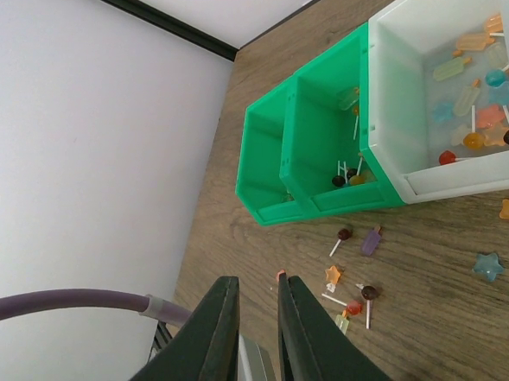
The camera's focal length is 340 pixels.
(1) Is the white bin near column 453, row 3 left or right of the robot hand?
Solution: Right.
(2) Does the TCP fall short of the white bin near column 453, row 3 after 0.44 m along its heading?
Solution: No.
